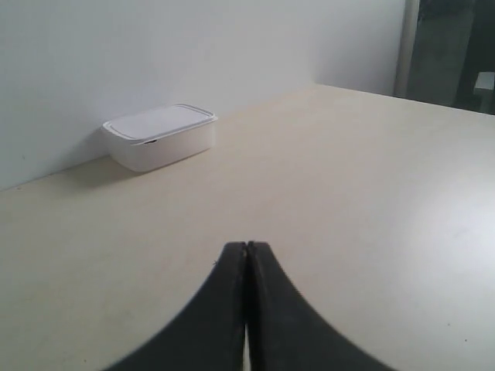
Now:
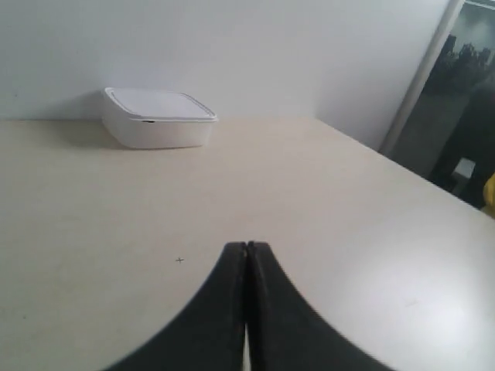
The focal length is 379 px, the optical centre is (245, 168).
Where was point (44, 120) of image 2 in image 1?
[58, 172]
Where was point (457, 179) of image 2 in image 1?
[481, 95]
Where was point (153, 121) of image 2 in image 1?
[155, 140]
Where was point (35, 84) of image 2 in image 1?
[37, 142]
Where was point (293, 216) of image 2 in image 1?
[316, 187]
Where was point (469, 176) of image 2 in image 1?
[492, 87]
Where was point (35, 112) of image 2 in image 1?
[47, 167]
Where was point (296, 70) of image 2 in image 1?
[281, 44]
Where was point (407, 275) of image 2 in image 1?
[446, 210]
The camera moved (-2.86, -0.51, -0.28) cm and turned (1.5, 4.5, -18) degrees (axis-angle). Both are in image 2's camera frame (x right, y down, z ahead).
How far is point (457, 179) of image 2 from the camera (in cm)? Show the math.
In image 1: (481, 95)
Lens distortion: small
Without the rotation = (481, 95) rotated by (-1.5, -4.5, 18) degrees = (450, 176)
Disparity in x = 450 - 457 = -7 px, too small to triangulate
Depth: about 126.8 cm
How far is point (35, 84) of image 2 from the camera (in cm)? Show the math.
In image 1: (37, 142)
Lens distortion: small
Without the rotation = (37, 142) rotated by (-1.5, -4.5, 18) degrees = (16, 80)
Disparity in x = 16 - 35 = -19 px
Pixels from centre = 16 - 245 = -229 px
Depth = (focal length * move right - pixels from centre * move ahead) / disparity = (379 * (-2.86) - (-229) * (-0.28)) / (-19) = (-1083.94 - 64.12) / (-19) = -1148.06 / (-19) = 60.4 cm
